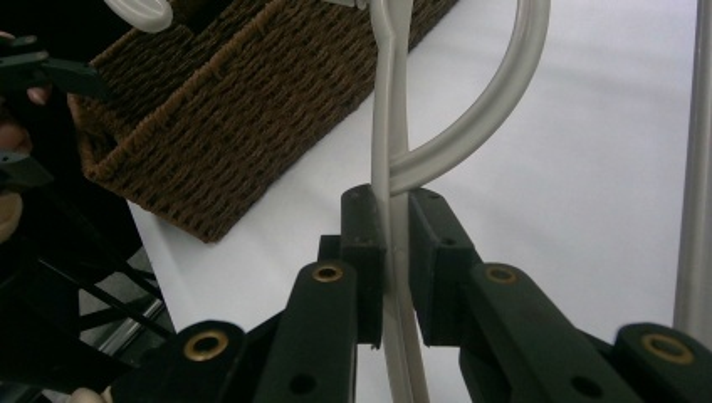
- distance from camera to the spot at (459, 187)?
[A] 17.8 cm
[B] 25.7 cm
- [B] 25.7 cm
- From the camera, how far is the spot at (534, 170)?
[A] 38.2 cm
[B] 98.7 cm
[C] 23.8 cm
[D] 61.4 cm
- [C] 23.8 cm
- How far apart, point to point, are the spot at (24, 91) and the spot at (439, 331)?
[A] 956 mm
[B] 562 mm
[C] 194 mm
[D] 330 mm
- [D] 330 mm
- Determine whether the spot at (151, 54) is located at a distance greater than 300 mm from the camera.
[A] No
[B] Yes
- [B] Yes
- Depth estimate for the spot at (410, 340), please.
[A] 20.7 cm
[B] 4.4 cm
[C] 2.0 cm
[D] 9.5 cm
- [D] 9.5 cm
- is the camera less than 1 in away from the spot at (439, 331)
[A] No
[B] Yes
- [A] No
